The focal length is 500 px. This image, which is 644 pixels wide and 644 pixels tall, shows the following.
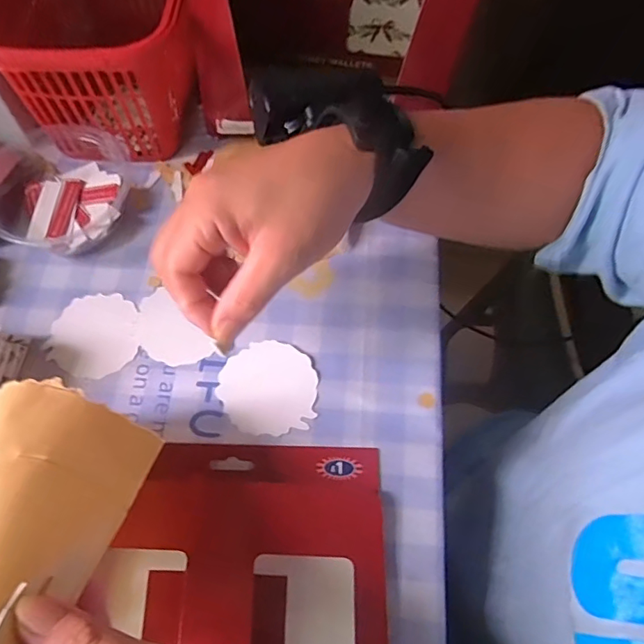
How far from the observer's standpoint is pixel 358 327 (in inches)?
14.90

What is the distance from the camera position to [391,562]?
296 millimetres

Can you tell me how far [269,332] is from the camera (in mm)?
368

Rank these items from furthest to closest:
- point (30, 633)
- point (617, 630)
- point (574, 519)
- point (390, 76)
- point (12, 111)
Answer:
point (390, 76)
point (12, 111)
point (574, 519)
point (617, 630)
point (30, 633)

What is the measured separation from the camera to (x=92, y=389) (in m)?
0.343

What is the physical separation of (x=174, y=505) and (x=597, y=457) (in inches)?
9.26

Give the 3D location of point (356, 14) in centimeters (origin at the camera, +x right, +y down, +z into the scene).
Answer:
(2.5, -25.1, 45.9)

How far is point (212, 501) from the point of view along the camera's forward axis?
0.289m

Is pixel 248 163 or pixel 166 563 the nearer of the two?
pixel 248 163

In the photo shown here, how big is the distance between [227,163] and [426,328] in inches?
7.71

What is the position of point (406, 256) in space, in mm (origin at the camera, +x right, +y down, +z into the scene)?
(63, -48, 405)

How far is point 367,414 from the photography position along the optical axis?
0.342 meters

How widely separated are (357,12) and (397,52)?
1.89 inches

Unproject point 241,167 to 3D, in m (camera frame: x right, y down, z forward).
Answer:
(-0.038, -0.070, 0.241)

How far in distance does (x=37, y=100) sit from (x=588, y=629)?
1.607 feet

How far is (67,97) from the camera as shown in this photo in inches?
15.05

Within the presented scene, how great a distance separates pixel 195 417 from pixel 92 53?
25.0cm

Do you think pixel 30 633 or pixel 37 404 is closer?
pixel 30 633

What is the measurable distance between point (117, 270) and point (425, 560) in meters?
0.310

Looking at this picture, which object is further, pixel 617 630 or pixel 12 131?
pixel 12 131

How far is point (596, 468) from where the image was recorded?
0.854 ft

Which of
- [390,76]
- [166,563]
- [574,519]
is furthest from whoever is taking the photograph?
[390,76]

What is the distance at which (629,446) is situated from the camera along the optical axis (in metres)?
0.249
